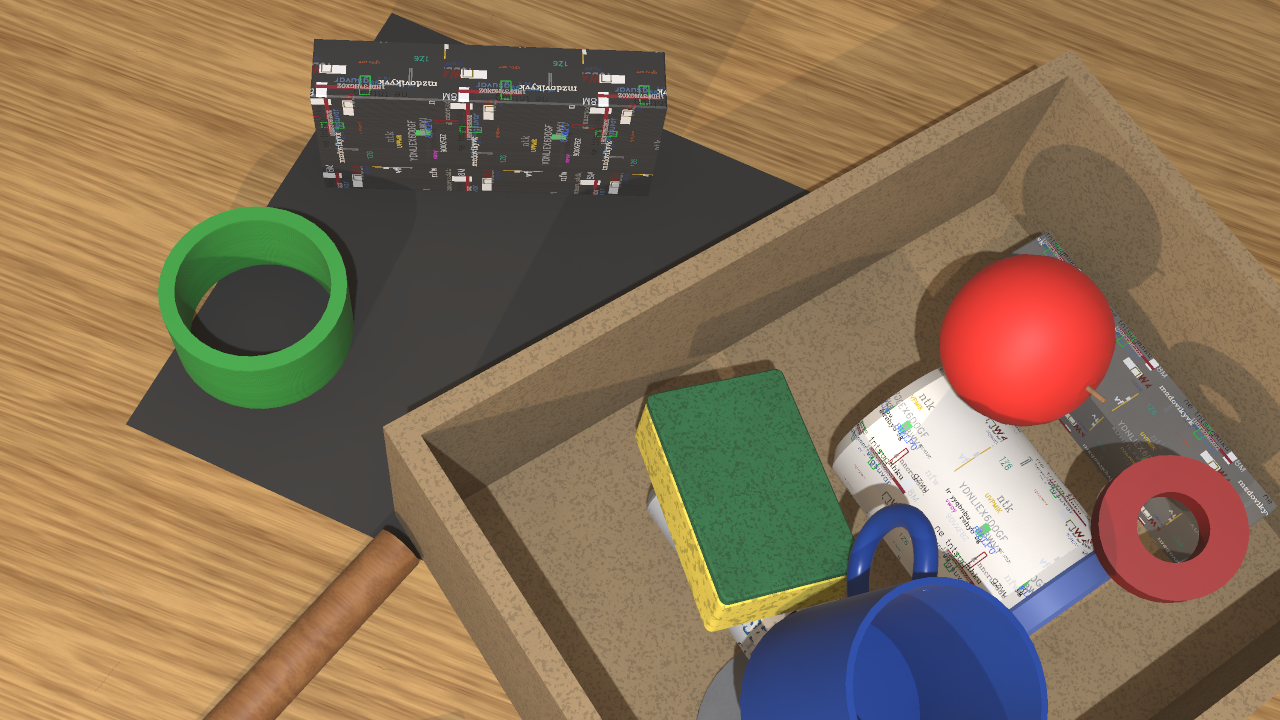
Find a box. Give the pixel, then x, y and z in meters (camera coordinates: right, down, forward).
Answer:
[487, 117], at (-0.078, -0.124, 0.757)

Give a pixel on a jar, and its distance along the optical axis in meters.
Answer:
[974, 499], 0.686 meters

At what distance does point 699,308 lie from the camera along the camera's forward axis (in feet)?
2.34

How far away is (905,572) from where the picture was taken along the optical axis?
0.76m

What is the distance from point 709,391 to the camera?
2.245 feet

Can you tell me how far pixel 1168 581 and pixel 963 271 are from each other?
0.23 metres

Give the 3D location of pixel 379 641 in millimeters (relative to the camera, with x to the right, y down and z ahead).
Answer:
(-126, 136, 716)

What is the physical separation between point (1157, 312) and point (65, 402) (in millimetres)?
567

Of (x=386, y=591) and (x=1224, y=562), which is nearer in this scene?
(x=1224, y=562)

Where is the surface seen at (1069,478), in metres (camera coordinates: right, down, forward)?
(0.228, 0.063, 0.787)

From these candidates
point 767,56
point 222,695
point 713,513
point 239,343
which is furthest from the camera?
point 767,56

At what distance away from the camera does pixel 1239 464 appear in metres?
0.76

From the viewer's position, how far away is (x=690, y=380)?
78.7 centimetres

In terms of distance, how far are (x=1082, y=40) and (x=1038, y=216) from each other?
15.2 cm

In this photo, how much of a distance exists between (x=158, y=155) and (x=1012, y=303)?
46.6cm

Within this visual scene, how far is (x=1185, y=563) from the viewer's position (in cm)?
66.3

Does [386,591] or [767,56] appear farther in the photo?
[767,56]

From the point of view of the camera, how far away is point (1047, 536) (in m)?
0.68

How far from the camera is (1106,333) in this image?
659mm
